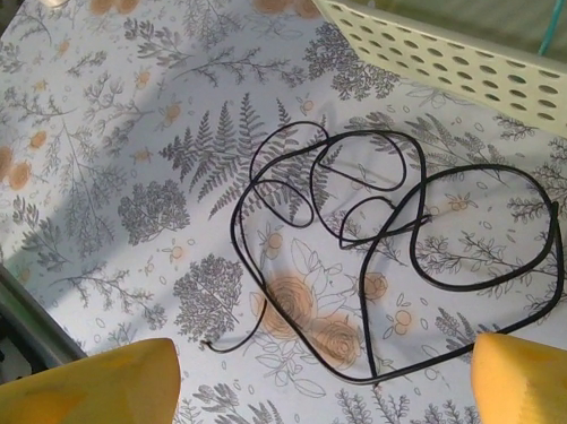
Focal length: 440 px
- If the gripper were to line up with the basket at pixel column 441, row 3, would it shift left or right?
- Should be right.
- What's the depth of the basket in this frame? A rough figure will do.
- Close to 12 in.
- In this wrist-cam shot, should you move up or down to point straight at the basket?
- Go up to aim at the basket.
